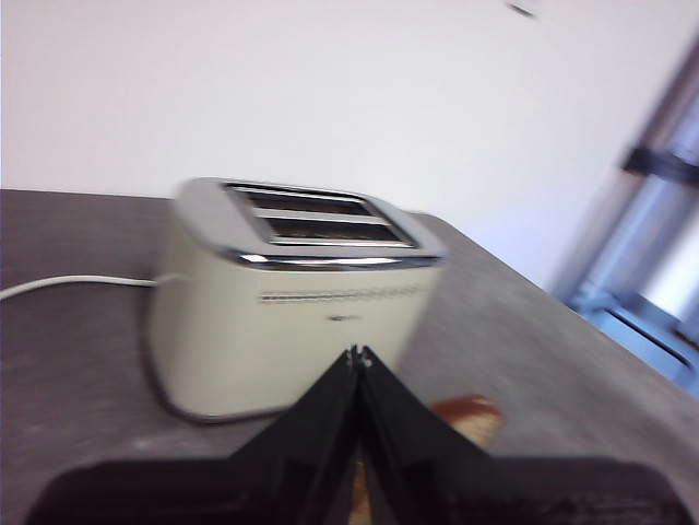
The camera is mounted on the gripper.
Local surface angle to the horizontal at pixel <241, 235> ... 4°
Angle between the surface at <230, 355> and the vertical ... 1°
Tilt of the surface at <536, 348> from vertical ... 90°
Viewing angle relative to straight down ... 65°
